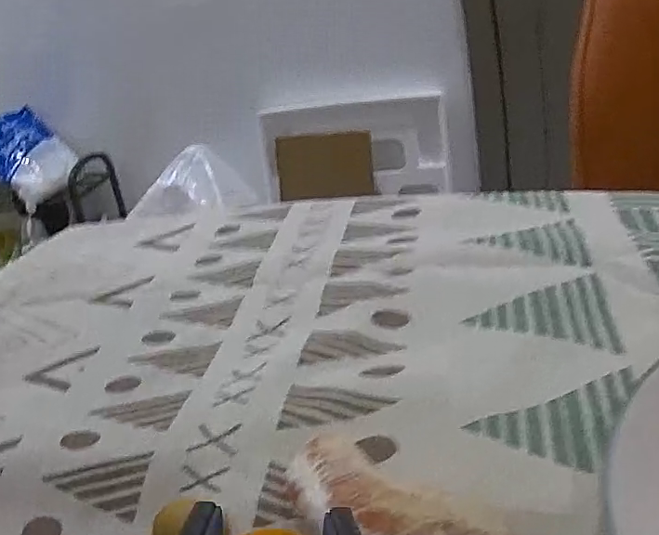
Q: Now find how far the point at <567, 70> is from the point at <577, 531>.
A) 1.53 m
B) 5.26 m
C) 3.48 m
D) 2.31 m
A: A)
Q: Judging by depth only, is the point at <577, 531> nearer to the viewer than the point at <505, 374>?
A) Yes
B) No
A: A)
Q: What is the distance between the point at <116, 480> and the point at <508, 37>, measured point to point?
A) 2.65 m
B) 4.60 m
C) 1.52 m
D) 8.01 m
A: C)
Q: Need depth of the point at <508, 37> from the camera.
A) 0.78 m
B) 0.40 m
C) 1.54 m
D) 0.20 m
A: C)
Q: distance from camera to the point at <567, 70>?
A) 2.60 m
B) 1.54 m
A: B)
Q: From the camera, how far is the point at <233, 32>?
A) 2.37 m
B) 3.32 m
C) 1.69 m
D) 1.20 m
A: C)
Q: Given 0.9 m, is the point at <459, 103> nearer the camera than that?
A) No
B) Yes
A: A)
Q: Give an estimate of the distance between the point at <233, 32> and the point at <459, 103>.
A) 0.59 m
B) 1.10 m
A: A)
